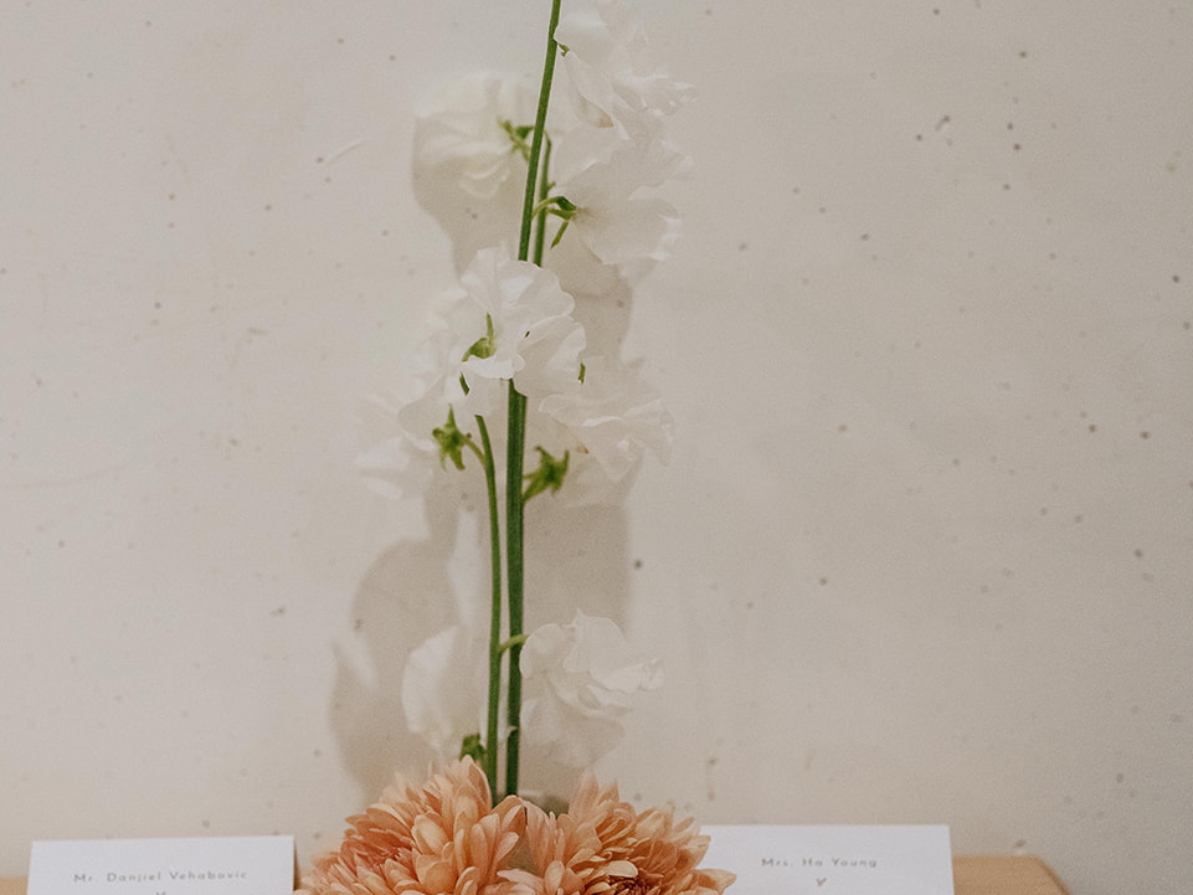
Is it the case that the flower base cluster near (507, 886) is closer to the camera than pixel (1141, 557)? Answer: yep
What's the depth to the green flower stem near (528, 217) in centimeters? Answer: ~52.3 centimeters
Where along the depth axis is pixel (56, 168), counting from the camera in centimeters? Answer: ~58.3 centimeters
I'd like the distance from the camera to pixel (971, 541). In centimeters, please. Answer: ~60.5 centimeters
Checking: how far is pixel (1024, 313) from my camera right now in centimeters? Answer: ~59.6 centimeters
